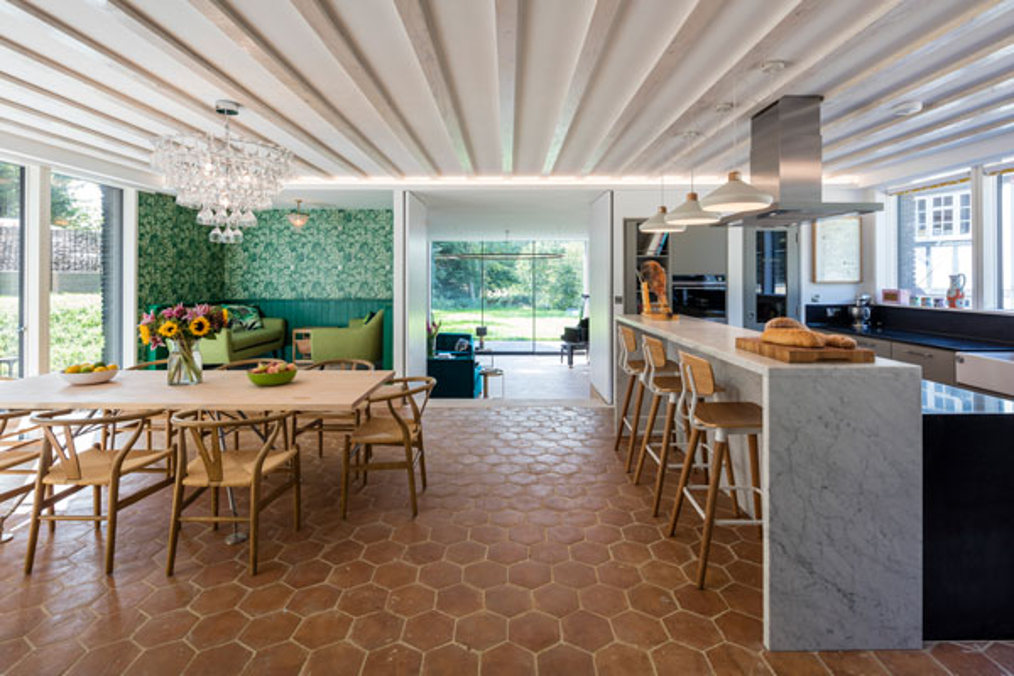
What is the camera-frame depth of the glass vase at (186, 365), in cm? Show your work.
Edges: (184, 339), (184, 385)
Physical span parallel to the image plane ≈ 28.2 cm
Apparent span = 385 - 339 = 46 px
Focal length ≈ 490 px
Distance = focal length · physical span / apparent span = 490 · 28.2 / 46 = 300.4 cm
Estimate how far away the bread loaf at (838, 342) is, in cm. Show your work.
Edges: (825, 340), (857, 344)
Physical span parallel to the image plane ≈ 13.2 cm
Apparent span = √((857 - 825)² + (344 - 340)²) = 32 px
Distance = focal length · physical span / apparent span = 490 · 13.2 / 32 = 202.1 cm
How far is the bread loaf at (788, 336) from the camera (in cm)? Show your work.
Edges: (760, 335), (824, 340)
Physical span parallel to the image plane ≈ 26.1 cm
Apparent span = √((824 - 760)² + (340 - 335)²) = 64 px
Distance = focal length · physical span / apparent span = 490 · 26.1 / 64 = 199.8 cm
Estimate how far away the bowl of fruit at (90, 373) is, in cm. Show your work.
Edges: (61, 374), (118, 370)
Physical span parallel to the image plane ≈ 35.7 cm
Apparent span = √((118 - 61)² + (374 - 370)²) = 57 px
Distance = focal length · physical span / apparent span = 490 · 35.7 / 57 = 306.9 cm
